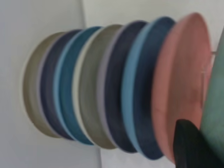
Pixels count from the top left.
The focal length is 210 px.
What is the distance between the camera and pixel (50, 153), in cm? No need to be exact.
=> Approx. 60 cm
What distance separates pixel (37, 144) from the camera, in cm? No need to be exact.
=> Approx. 57 cm
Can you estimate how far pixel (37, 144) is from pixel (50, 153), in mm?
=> Approx. 48 mm
